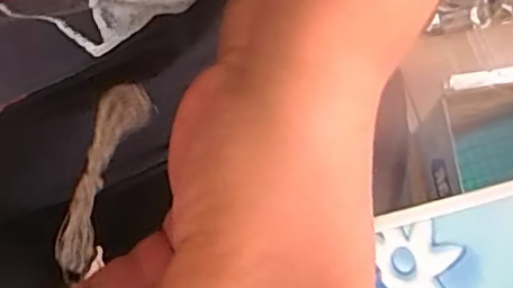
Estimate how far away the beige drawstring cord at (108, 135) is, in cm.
23.7
